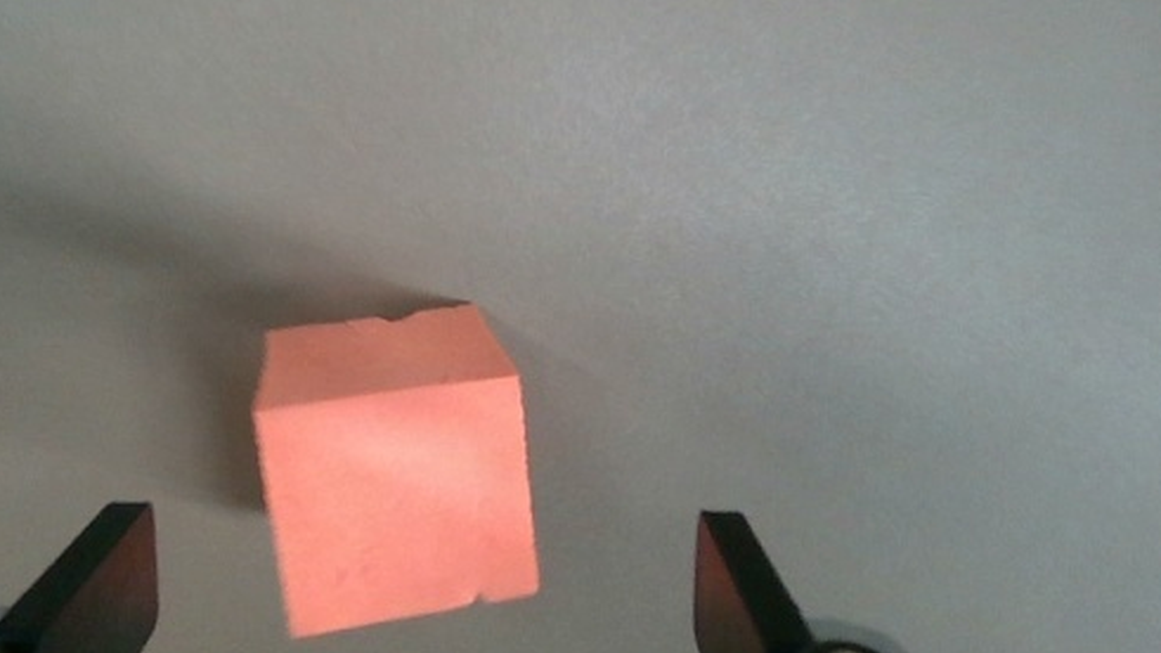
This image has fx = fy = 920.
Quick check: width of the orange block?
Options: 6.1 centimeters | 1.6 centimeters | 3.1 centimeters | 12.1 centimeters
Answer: 6.1 centimeters
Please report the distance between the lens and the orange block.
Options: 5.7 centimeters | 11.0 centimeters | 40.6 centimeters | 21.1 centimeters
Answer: 21.1 centimeters
